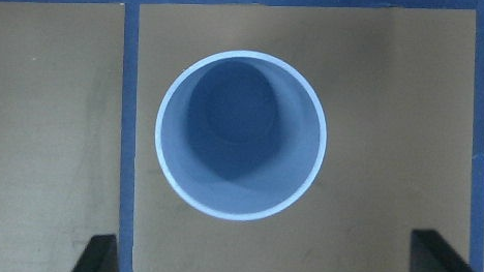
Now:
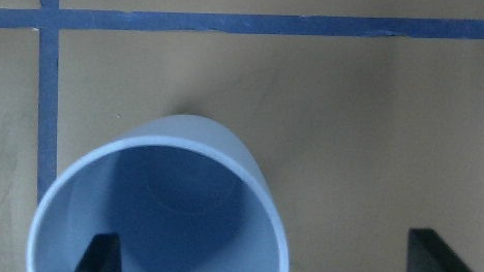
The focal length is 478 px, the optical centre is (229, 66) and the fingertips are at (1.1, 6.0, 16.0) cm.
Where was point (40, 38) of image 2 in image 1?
[126, 11]
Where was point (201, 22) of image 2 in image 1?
out of view
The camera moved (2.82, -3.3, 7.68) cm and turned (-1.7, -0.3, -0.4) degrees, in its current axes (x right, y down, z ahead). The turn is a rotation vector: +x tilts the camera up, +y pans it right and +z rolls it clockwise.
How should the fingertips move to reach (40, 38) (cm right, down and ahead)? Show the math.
Same point in image 1: (126, 11)
Lens distortion: small
With the camera's turn undone = (126, 11) rotated by (1.7, 0.3, 0.4) degrees = (129, -4)
Disparity in x = 129 − 40 = 89 px
Pixels from centre = 129 − 229 = -100 px
Depth = (focal length × move right − pixels from centre × move ahead) / disparity = (478 × 2.82 − (-100) × 7.68) / 89 = (1347.96 − (-768)) / 89 = 2115.96 / 89 = 23.8 cm
Right of the camera = (x − centre x) × depth / focal length = (40 − 229) × 23.8 / 478 = -9.4 cm
Down from the camera = (y − centre y) × depth / focal length = (38 − 66) × 23.8 / 478 = -1.4 cm
Offset = (right, down, depth) − fingertips = (-9.4, -1.4, 23.8) − (1.1, 6.0, 16.0) = (-10.5, -7.4, 7.8) cm
Between the fingers? no
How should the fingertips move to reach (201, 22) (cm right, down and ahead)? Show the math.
Same point in image 1: out of view, so can't triangulate
Estimated depth ≈ 24.0 cm
Right of the camera = (x − centre x) × depth / focal length = (201 − 229) × 24.0 / 478 = -1.4 cm
Down from the camera = (y − centre y) × depth / focal length = (22 − 66) × 24.0 / 478 = -2.2 cm
Offset = (right, down, depth) − fingertips = (-1.4, -2.2, 24.0) − (1.1, 6.0, 16.0) = (-2.5, -8.2, 8.0) cm
Between the fingers? no
